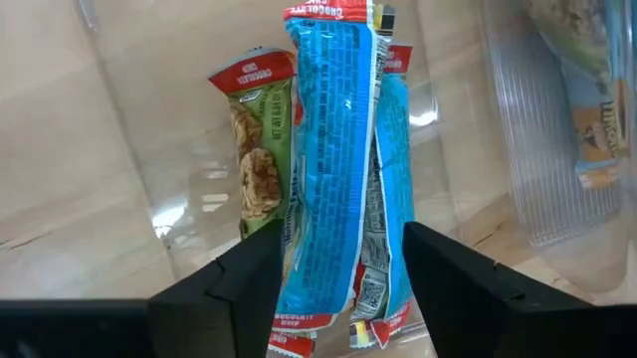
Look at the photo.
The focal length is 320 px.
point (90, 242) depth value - 0.157 meters
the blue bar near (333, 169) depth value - 0.114 meters
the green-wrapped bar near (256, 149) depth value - 0.131 meters
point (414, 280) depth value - 0.095 meters
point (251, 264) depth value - 0.072 meters
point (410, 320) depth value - 0.185 meters
